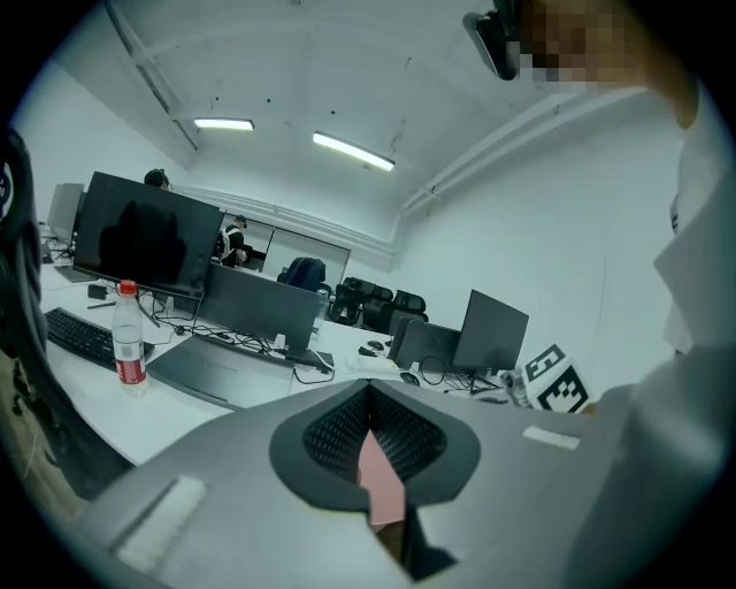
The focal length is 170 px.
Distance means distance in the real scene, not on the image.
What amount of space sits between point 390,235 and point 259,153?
3.369m

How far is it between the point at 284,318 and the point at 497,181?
2558mm

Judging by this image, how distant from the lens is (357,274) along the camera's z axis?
3.801 m

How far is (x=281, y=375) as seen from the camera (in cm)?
43.9

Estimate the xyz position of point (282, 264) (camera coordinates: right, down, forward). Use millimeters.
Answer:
(-1825, -648, 3547)

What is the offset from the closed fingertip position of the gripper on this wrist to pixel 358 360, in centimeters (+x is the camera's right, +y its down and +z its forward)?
(-4.0, 21.5, 55.9)

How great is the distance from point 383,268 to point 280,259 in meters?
2.311

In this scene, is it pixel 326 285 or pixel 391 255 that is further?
pixel 391 255

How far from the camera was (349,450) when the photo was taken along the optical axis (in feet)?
0.254

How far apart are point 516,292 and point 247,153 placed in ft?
16.692

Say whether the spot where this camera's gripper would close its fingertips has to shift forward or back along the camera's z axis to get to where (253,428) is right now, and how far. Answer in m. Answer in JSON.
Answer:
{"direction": "back", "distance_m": 0.059}

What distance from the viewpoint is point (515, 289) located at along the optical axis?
47.23 inches

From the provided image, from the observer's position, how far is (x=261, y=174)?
2843mm

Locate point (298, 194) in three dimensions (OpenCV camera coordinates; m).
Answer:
(-1.347, -1.970, 3.064)

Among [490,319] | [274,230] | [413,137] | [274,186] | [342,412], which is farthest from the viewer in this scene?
[274,230]

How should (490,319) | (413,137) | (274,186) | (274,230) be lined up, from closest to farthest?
(490,319) < (413,137) < (274,186) < (274,230)

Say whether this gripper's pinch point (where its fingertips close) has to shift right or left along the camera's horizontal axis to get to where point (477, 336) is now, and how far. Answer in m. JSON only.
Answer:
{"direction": "right", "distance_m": 0.515}

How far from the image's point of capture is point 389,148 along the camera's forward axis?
234.4 centimetres

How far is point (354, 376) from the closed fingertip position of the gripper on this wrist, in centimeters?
56.7

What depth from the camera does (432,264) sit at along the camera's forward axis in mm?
2511

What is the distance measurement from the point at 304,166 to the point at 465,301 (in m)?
3.827

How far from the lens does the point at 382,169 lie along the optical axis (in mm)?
2862

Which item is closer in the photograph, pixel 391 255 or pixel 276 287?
pixel 276 287

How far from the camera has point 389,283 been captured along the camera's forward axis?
3.869 metres

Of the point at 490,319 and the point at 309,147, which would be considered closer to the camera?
the point at 490,319

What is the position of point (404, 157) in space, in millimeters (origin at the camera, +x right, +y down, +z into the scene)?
(635, -2282, 2424)

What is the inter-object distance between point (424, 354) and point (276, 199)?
3.708m
